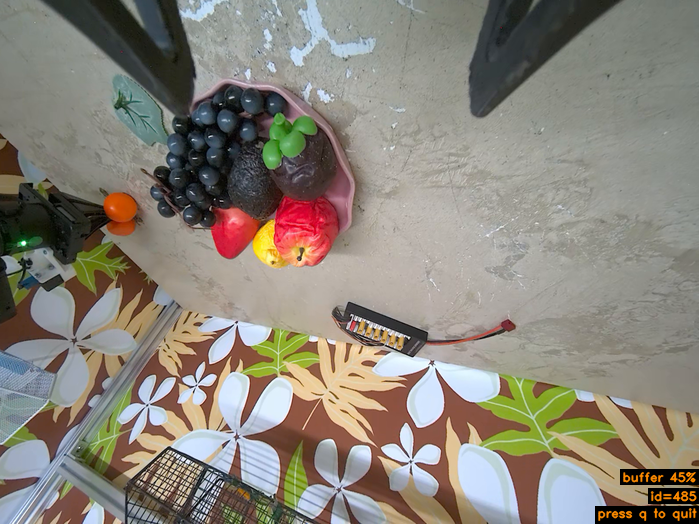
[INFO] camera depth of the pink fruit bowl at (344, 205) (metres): 0.32
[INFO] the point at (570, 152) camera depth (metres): 0.24
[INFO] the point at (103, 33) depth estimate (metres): 0.06
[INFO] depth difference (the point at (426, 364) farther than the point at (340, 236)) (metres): 0.21
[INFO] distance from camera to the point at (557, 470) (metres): 0.45
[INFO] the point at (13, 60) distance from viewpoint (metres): 0.33
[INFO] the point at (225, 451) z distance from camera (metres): 0.57
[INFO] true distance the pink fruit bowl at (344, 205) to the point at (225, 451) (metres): 0.54
